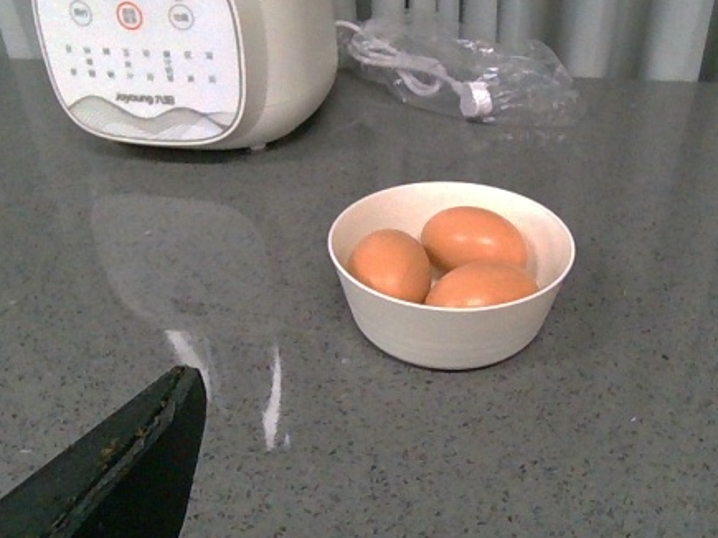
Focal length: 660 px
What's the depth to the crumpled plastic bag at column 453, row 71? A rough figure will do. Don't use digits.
sixty-two centimetres

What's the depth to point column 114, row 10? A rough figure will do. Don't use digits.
forty-five centimetres

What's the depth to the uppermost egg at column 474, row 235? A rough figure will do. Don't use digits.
thirty-four centimetres

